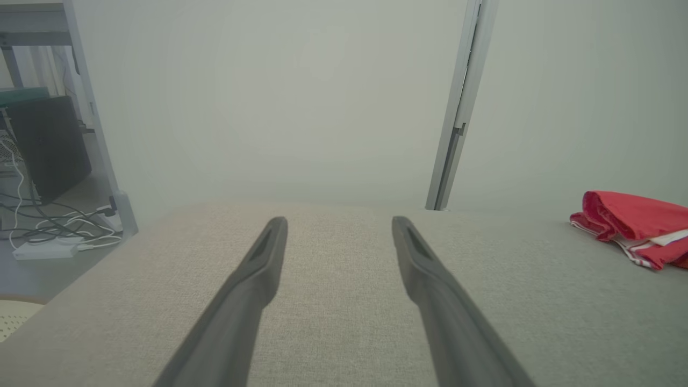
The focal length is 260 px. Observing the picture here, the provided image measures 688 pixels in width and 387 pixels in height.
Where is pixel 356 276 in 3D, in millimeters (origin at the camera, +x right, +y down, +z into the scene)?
(12, 84, 308)

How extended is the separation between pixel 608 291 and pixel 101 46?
41.92 inches

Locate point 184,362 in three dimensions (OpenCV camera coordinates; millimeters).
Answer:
(-33, 32, 52)

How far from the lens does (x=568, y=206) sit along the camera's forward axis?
819 mm

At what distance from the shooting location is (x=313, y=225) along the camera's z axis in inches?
16.56

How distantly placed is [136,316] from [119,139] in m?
0.664

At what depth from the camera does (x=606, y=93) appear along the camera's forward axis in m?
0.682

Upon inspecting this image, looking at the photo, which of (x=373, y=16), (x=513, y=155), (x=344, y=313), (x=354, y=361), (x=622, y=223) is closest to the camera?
(x=354, y=361)

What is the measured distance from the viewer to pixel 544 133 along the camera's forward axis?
2.386 feet

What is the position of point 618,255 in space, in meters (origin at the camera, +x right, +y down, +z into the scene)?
(0.418, 0.078, 0.386)

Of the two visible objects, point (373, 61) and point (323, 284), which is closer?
point (323, 284)

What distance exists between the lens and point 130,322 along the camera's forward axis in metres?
0.238

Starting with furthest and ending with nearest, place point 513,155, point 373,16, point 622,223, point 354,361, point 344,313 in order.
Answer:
point 513,155 → point 373,16 → point 622,223 → point 344,313 → point 354,361

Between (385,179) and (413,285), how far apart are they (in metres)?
0.704

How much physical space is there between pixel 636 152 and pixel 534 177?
0.317m

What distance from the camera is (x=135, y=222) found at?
0.800m

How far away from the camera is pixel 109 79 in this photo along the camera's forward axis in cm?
62.2

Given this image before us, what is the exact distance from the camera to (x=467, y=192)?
31.49 inches

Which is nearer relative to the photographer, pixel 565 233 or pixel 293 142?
pixel 565 233

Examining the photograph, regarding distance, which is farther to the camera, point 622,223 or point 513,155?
point 513,155

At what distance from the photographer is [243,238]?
0.373 metres

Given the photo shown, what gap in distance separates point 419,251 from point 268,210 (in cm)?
41.0

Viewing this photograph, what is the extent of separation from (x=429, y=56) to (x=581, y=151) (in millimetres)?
534
